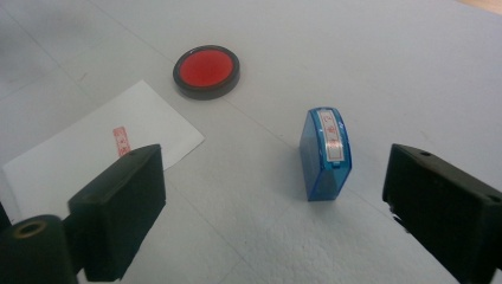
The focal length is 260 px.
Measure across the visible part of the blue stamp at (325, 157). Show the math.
Physical size ≈ 6.7 cm
Edges: (318, 108), (331, 199)
Size in the image = √((331 − 318)² + (199 − 108)²) = 92 px
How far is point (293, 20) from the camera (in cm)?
31.9
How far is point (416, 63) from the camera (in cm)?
26.6
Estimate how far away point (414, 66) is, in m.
0.26
